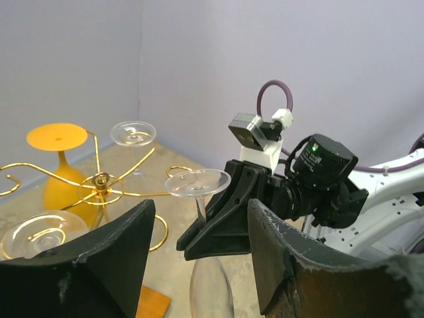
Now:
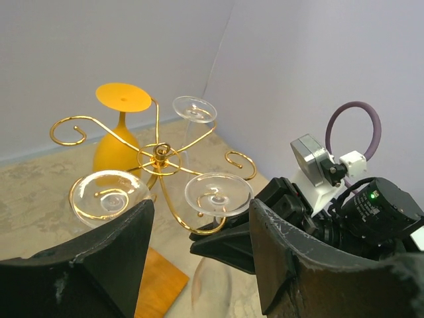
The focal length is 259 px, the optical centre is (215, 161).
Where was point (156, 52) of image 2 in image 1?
[76, 82]
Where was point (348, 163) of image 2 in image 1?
moved
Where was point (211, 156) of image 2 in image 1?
[161, 168]
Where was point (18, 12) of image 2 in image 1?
out of view
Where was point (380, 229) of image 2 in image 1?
moved
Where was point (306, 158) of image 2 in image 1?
moved
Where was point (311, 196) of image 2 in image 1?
moved
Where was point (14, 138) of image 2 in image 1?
out of view
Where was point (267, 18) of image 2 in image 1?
[177, 26]
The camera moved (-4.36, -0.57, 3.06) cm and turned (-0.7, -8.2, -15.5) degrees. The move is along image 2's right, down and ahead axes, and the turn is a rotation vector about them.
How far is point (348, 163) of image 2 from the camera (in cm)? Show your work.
Same point in image 1: it moved, so can't triangulate
Estimated depth ≈ 23.4 cm
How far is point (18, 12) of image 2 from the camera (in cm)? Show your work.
Same point in image 1: out of view, so can't triangulate
Estimated depth ≈ 46.9 cm
